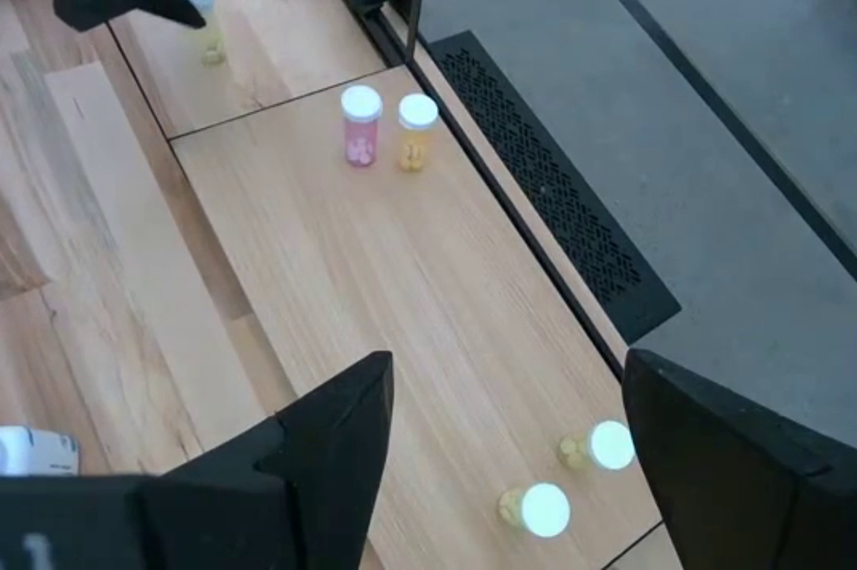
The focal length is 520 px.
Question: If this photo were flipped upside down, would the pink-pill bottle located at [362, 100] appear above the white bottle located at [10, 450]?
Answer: no

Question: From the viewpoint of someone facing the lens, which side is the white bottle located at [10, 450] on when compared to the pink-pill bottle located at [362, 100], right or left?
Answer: right

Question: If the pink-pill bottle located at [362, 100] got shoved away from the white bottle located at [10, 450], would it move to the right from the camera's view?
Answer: yes

